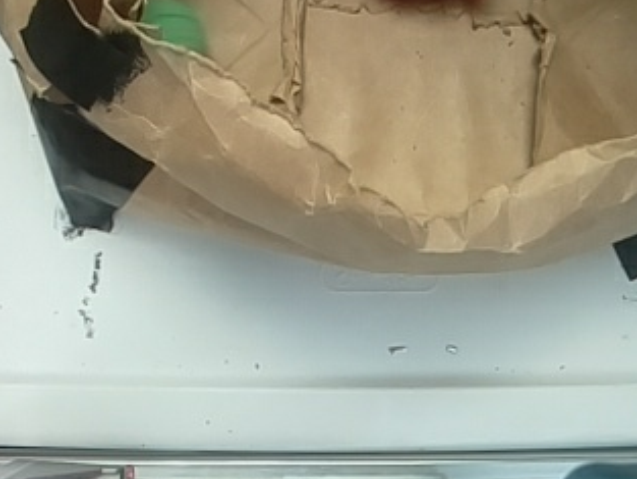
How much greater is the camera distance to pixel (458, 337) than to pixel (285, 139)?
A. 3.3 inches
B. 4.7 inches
B
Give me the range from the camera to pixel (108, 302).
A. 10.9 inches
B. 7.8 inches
A
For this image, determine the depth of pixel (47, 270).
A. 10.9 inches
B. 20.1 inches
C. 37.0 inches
A
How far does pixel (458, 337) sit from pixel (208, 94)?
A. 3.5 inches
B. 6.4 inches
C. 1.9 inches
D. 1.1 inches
B
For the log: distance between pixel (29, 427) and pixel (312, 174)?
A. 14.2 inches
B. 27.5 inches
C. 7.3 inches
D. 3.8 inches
C
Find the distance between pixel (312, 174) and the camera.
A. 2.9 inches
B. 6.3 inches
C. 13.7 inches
B
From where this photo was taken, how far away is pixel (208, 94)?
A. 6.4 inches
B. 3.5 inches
A
